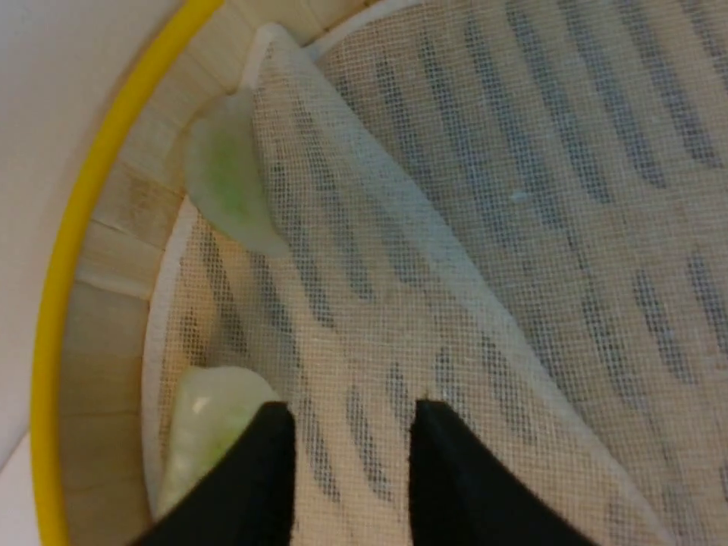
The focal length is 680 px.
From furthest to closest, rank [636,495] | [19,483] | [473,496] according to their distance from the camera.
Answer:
1. [19,483]
2. [636,495]
3. [473,496]

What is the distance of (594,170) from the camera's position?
176 millimetres

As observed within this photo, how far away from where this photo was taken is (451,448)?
96 mm

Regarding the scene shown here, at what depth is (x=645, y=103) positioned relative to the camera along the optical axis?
0.17m

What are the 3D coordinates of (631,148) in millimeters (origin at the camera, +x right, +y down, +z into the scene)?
(67, -31, 175)

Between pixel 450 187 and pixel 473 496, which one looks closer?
pixel 473 496

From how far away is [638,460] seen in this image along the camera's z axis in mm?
156

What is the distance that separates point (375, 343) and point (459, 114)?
6.5 centimetres

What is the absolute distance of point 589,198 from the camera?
0.572 ft

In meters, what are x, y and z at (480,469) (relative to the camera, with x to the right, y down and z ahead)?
(0.015, 0.026, 0.091)

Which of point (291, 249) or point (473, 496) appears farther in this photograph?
point (291, 249)

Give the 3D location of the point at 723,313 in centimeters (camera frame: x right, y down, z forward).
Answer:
(8.2, 0.9, 16.0)

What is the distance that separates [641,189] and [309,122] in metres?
0.09

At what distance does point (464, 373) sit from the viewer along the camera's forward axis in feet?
0.55

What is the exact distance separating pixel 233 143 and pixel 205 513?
0.12 m

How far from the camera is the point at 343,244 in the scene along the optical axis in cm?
18.3

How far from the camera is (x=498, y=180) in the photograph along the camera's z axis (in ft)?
0.59

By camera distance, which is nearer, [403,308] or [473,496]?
[473,496]

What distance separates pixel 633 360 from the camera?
0.16 metres

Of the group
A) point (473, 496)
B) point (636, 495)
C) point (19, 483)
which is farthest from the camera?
point (19, 483)

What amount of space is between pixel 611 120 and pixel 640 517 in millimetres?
95

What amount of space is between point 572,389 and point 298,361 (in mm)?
69

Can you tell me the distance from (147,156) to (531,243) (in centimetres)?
9.9
